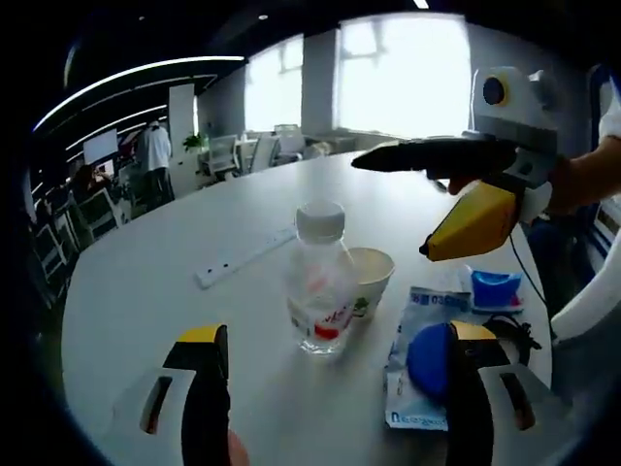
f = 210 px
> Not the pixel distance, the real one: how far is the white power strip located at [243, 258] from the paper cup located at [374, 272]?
Approximately 252 millimeters
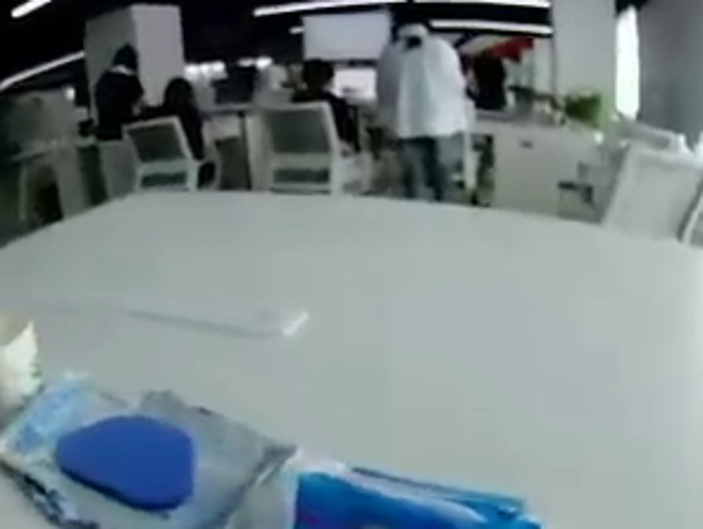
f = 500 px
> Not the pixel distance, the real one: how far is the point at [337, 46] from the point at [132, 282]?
Approximately 3058 millimeters
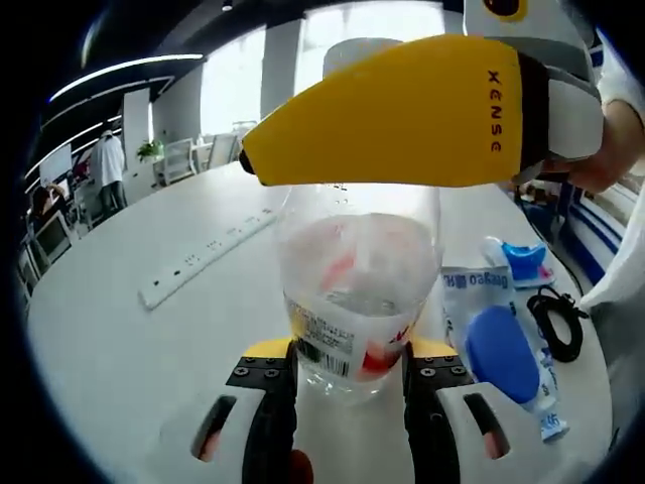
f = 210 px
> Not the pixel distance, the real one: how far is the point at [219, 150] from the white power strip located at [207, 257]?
Approximately 1316 millimeters
